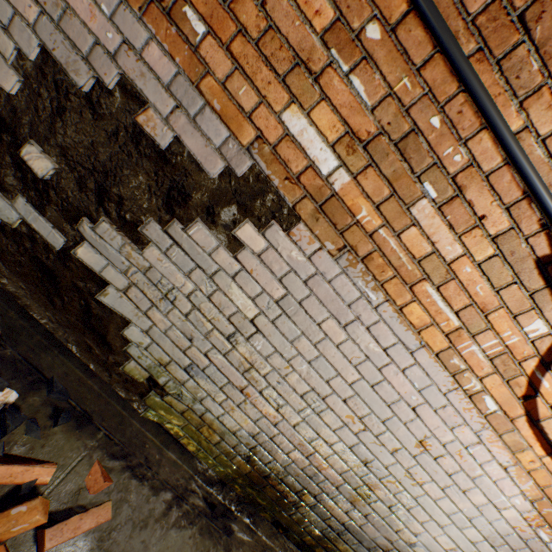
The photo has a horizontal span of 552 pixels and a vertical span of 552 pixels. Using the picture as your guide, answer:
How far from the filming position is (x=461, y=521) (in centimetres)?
175

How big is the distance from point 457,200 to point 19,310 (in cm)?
232

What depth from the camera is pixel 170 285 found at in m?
1.48

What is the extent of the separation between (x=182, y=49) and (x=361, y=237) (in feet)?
3.48

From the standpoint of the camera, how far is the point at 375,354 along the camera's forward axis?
1437mm

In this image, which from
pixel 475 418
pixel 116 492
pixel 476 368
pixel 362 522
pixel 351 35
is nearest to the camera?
pixel 351 35

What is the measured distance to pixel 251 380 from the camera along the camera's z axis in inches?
63.7

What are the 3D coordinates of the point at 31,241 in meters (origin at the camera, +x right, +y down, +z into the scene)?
(-1.33, -0.19, 1.50)

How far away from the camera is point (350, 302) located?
4.46ft

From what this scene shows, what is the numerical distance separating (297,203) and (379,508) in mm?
2041

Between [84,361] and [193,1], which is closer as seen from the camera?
[193,1]

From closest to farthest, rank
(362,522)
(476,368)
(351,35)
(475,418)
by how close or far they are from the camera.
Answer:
(351,35) < (476,368) < (475,418) < (362,522)

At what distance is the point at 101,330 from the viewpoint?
164 centimetres

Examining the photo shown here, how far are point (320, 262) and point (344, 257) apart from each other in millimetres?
114

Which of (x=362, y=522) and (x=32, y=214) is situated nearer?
(x=32, y=214)

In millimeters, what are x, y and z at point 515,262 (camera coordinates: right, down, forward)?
(1002, -56, 1155)

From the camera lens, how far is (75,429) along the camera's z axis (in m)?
1.66

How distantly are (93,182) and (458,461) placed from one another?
2.48m

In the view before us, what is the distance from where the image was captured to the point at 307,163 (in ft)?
3.83

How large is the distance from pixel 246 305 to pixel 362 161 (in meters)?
0.87

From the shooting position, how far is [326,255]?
1.30m

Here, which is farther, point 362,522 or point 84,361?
point 362,522

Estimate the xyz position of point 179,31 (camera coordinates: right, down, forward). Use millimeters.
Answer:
(-375, -953, 1076)
